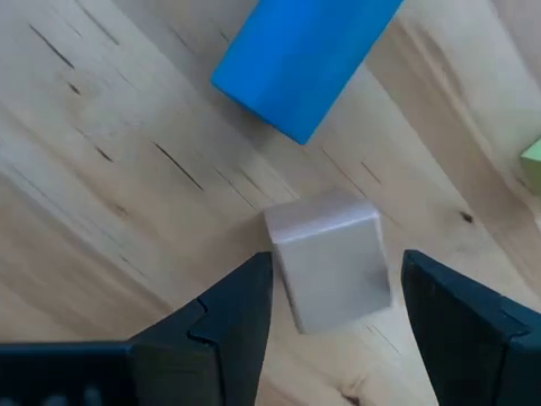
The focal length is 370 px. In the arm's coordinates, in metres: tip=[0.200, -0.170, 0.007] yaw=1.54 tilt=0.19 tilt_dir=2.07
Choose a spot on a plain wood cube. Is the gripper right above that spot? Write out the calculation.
Plain wood cube: at (328, 265)
Spot straight below the gripper: (343, 266)
Error right in the picture ≈ -0.006 m
Error up in the picture ≈ 0.005 m
Picture right, in the arm's axes = (cos(yaw), sin(yaw)) = (cos(1.54), sin(1.54)) = (0.031, 1.000)
Picture up, in the arm's axes = (-sin(yaw), cos(yaw)) = (-1.000, 0.031)
Move = error right × picture right + error up × picture up = -0.006 × (0.031, 1.000) + 0.005 × (-1.000, 0.031) = (-0.005, -0.006) m
Target = tip + move = (0.200, -0.170) + (-0.005, -0.006) = (0.195, -0.176) m
Length of the move = √((-0.005)² + (-0.006)²) = 0.008 m
Lined up (within 0.02 m)? 0.008 < 0.02, so yes
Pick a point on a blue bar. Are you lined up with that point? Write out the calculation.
Blue bar: at (306, 51)
Spot straight below the gripper: (343, 266)
Error right in the picture ≈ -0.013 m
Error up in the picture ≈ 0.058 m
Picture right, in the arm's axes = (cos(yaw), sin(yaw)) = (cos(1.54), sin(1.54)) = (0.031, 1.000)
Picture up, in the arm's axes = (-sin(yaw), cos(yaw)) = (-1.000, 0.031)
Move = error right × picture right + error up × picture up = -0.013 × (0.031, 1.000) + 0.058 × (-1.000, 0.031) = (-0.058, -0.011) m
Target = tip + move = (0.200, -0.170) + (-0.058, -0.011) = (0.142, -0.181) m
Length of the move = √((-0.058)² + (-0.011)²) = 0.059 m
Lined up (within 0.02 m)? 0.059 ≥ 0.02, so no
